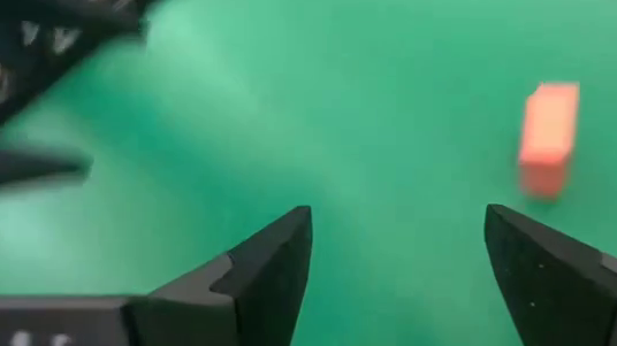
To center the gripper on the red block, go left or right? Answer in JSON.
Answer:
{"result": "right"}
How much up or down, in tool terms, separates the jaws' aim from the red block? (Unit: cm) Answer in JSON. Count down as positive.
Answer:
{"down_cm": -1.8}
